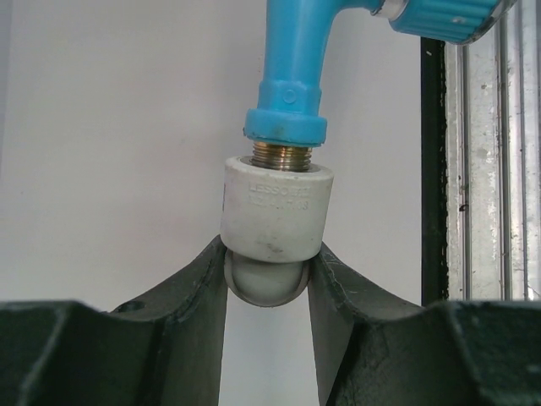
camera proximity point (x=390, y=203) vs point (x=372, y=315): Point (x=372, y=315)
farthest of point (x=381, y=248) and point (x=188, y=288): Point (x=381, y=248)
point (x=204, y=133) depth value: 16 inches
